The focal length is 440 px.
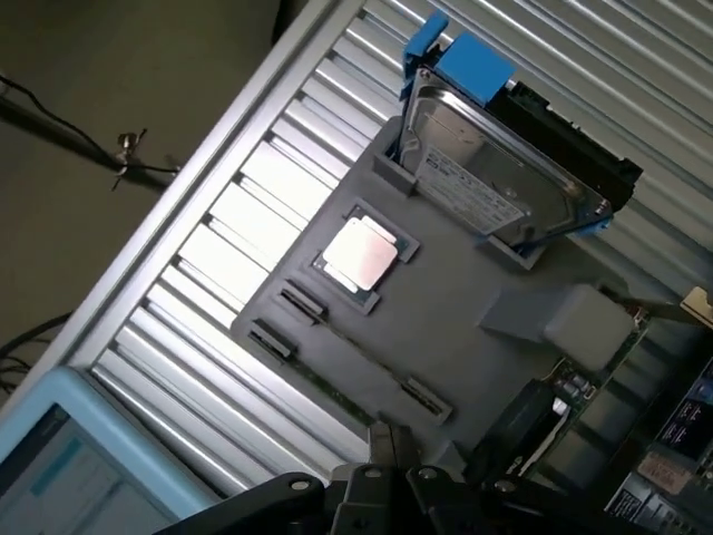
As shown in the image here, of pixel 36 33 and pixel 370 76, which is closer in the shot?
pixel 370 76

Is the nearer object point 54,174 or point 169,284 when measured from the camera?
point 169,284

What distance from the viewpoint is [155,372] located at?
1.107 ft

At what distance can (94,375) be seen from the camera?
1.107 ft

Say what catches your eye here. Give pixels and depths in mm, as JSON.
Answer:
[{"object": "grey fixture tray", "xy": [446, 328], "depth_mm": 318}]

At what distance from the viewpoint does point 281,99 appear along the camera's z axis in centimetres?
34.1

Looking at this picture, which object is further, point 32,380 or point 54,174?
point 54,174

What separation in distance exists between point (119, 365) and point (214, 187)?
15.6 cm

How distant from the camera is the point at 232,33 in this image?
4.297ft

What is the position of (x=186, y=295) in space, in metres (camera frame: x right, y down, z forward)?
(-0.131, 0.018, 0.338)

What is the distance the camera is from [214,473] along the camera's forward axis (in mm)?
328

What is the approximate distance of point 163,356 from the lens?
336 millimetres

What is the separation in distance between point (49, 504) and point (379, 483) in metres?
0.315

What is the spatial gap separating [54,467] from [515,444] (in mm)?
308

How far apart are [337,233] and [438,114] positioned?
0.475 ft

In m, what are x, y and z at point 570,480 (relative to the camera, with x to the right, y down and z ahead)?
(0.159, 0.154, 0.321)

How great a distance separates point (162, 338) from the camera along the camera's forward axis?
337 millimetres

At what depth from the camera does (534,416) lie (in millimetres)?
248
